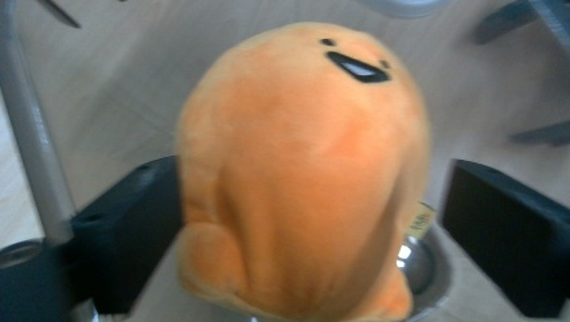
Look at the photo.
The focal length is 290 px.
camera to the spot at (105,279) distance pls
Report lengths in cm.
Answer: 6.2 cm
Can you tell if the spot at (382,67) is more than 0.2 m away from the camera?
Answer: no
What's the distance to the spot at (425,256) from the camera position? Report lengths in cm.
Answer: 19.6 cm
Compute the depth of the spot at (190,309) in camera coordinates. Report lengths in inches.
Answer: 7.6 in
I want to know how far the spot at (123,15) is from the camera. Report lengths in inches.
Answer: 9.5 in
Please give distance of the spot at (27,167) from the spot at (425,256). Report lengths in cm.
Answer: 29.4 cm
